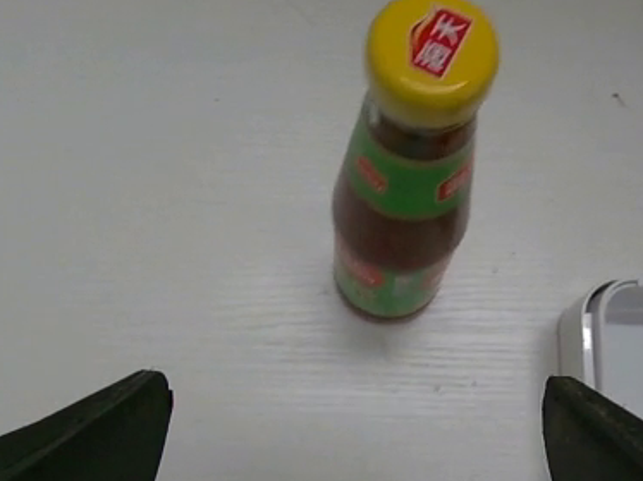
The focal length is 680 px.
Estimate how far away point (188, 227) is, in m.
0.35
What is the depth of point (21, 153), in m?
0.35
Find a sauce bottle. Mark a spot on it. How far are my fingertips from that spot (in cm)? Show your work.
Where the fingertips would meet: pixel (351, 390), depth ≈ 14.9 cm
Sauce bottle: pixel (432, 48), depth ≈ 16.1 cm
Forward = object depth - fingertip depth = 16.1 - 14.9 = 1.2 cm
Right of the fingertips ≈ 1.9 cm
Down from the fingertips ≈ -8.0 cm
Total distance = sqrt(forward^2 + right^2 + down^2) = sqrt(1.2^2 + 1.9^2 + (-8.0)^2) = 8.3 cm
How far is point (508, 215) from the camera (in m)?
0.36
